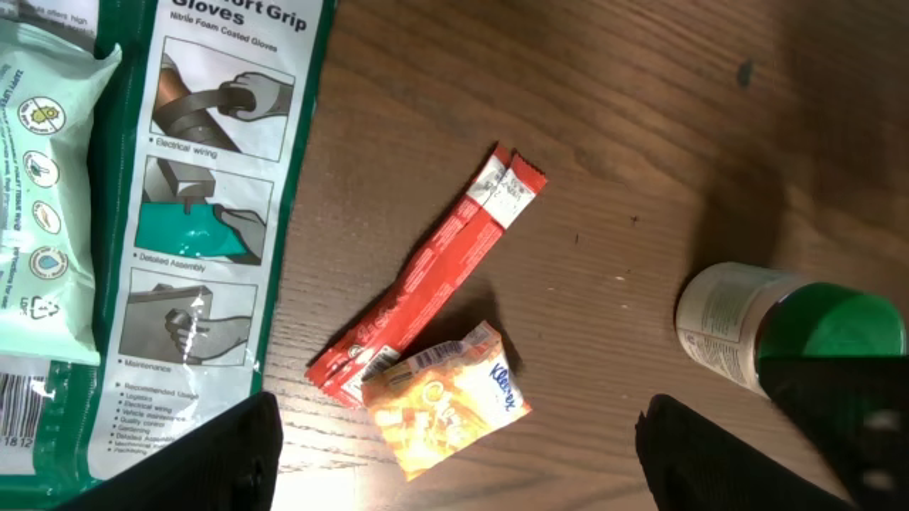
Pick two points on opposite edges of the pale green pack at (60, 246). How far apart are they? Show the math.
True size ~ 12.3 cm
Endpoints: (60, 39), (60, 359)
Apparent size = 359 - 39 = 320 px
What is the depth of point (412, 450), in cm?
22.1
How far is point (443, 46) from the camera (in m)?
0.23
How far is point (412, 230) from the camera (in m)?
0.24
